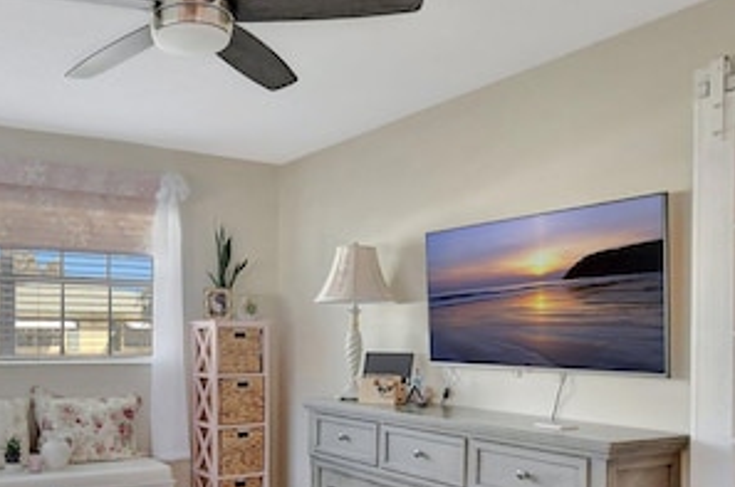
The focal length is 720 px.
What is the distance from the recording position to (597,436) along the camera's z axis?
8.59 feet

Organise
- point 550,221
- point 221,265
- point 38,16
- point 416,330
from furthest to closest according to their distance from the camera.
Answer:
point 221,265
point 416,330
point 550,221
point 38,16

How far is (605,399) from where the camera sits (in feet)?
9.84

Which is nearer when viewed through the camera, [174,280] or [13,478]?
[13,478]

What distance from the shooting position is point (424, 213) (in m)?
3.87

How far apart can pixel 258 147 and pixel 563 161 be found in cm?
193

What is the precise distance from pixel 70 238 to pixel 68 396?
36.5 inches

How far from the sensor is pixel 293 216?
190 inches

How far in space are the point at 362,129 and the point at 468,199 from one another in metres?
0.89

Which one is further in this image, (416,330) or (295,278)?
(295,278)

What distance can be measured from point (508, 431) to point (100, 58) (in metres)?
1.94

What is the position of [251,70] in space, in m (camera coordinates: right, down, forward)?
(-0.39, -0.56, 2.38)

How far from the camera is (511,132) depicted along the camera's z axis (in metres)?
3.48

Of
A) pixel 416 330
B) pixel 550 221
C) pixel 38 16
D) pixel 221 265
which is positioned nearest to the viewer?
pixel 38 16

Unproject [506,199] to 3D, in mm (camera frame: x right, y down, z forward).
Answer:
(588, -185, 3473)

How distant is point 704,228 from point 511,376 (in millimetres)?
997

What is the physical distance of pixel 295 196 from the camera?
4.82 metres

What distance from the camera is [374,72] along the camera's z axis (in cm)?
334

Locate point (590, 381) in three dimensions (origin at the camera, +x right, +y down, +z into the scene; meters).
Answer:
(0.85, 0.56, 3.06)

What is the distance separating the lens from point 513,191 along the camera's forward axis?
3.44 m

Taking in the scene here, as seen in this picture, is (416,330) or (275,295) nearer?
(416,330)

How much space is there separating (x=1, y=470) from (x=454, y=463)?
2.32 meters

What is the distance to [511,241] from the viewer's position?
3.34m
